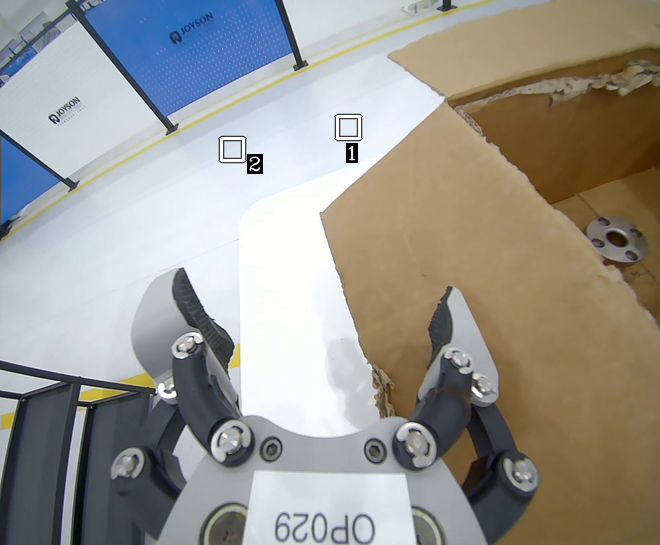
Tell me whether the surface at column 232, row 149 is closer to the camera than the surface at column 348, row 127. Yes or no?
No
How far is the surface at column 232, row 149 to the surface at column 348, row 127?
89.7 cm
